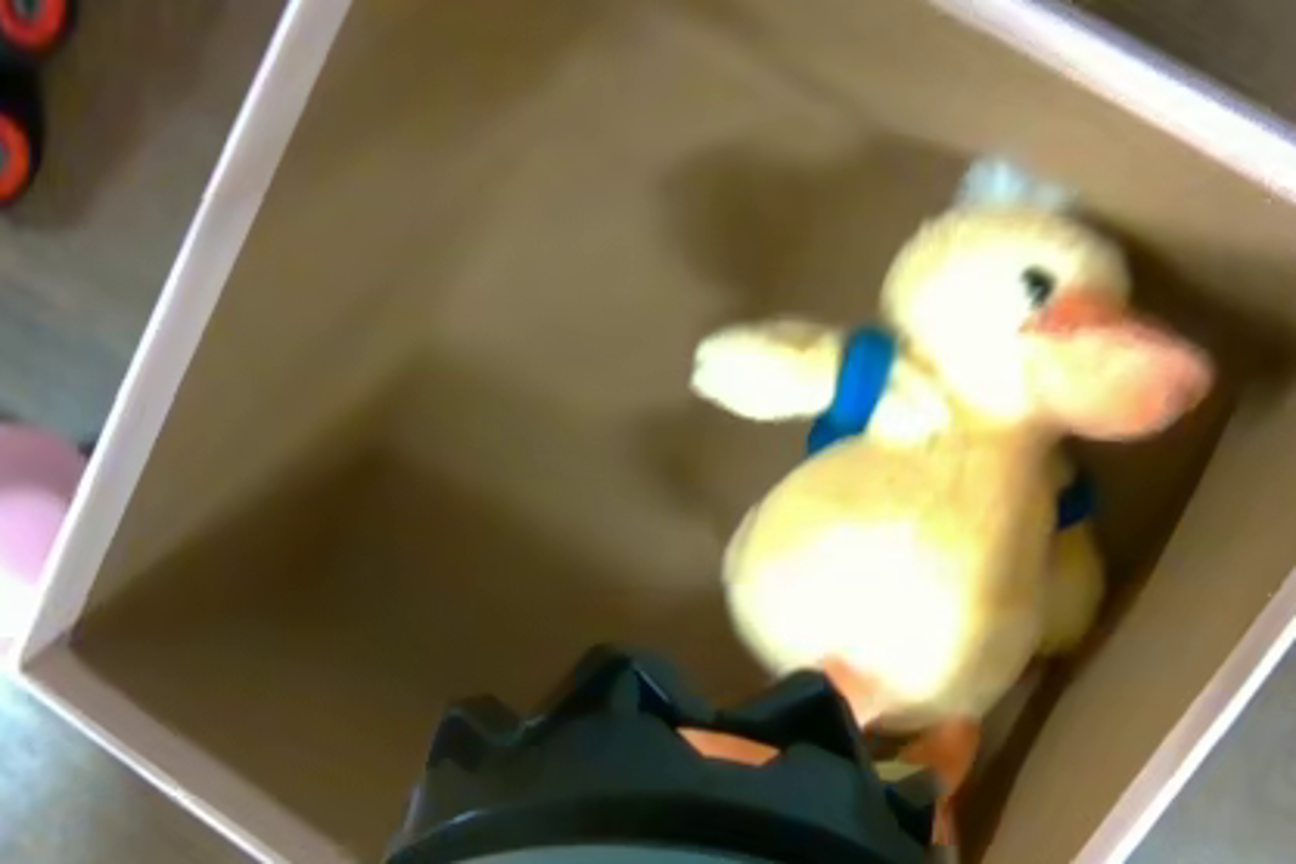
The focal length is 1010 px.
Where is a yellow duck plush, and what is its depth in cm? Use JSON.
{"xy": [905, 579], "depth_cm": 19.6}
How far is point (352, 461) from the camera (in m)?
0.273
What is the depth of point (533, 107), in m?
0.260
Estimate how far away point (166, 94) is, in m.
0.285
